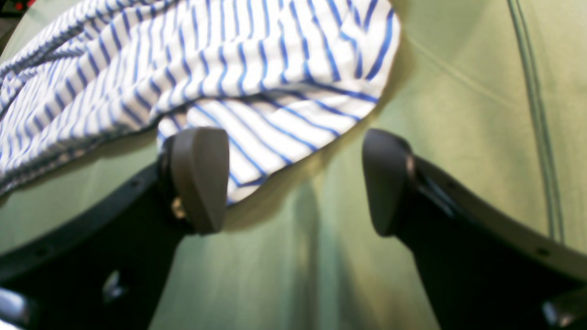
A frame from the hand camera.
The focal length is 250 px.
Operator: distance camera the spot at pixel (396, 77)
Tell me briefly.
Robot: 193mm or so.
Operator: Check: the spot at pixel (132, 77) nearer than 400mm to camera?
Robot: Yes
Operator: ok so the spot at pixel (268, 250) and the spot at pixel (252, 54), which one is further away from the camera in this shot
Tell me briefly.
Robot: The spot at pixel (252, 54), by depth.
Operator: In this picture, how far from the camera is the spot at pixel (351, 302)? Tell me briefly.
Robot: It's 150mm away.
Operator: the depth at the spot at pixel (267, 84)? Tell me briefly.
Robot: Maybe 213mm.
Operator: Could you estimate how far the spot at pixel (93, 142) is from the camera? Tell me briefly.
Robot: Approximately 286mm.
